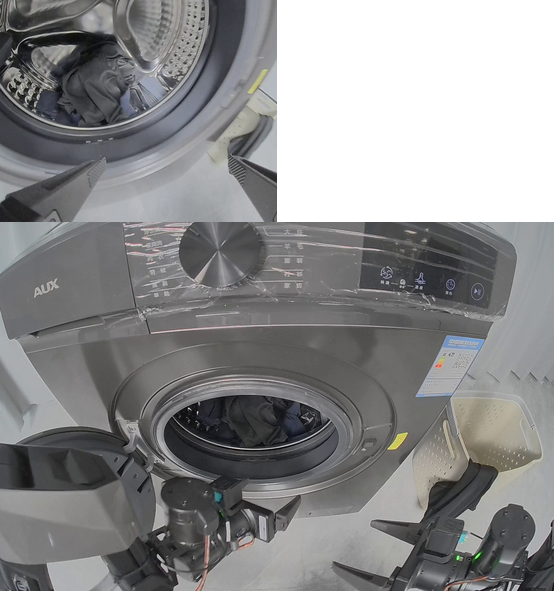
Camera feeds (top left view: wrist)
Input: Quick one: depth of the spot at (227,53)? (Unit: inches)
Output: That's 5.2 in.
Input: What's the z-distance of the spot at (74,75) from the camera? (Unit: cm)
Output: It's about 25.2 cm away.
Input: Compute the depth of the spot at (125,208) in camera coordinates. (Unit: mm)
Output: Roughly 396 mm from the viewpoint.
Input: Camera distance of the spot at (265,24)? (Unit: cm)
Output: 9.0 cm.
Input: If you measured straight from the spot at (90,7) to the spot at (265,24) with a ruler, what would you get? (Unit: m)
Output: ~0.346 m
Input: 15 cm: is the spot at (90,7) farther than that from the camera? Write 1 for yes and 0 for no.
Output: 1
